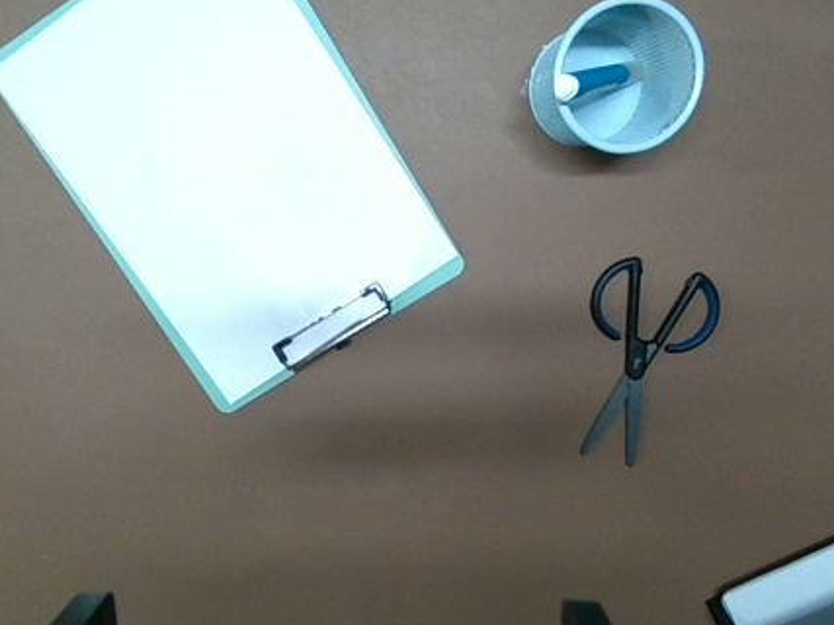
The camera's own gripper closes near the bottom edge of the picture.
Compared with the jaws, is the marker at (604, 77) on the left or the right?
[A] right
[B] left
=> A
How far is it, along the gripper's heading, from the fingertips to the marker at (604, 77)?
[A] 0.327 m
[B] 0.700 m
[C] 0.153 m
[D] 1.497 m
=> A
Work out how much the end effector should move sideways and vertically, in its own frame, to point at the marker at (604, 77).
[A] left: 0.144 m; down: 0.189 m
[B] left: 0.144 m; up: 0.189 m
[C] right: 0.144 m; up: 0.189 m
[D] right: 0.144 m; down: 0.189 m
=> C
